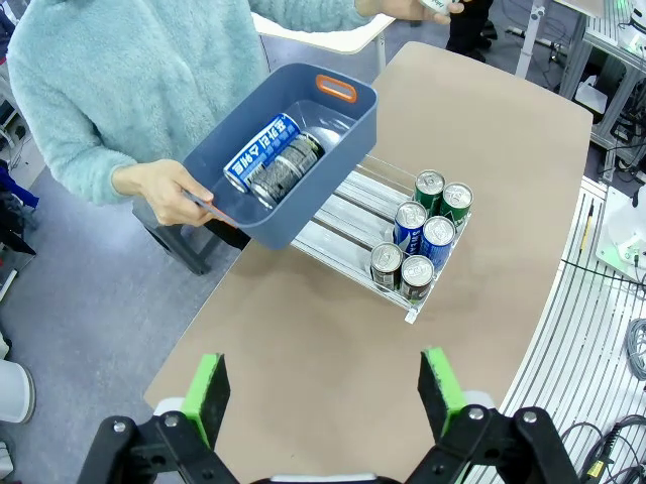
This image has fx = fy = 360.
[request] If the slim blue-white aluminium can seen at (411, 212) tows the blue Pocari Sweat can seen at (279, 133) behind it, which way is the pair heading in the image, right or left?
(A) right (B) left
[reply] (A) right
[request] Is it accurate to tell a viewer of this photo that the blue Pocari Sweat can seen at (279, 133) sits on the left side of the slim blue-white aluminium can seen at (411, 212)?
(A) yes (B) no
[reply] (A) yes
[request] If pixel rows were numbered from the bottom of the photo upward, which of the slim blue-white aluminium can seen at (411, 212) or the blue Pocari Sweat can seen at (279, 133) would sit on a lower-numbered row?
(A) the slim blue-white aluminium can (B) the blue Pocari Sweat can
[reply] (A) the slim blue-white aluminium can
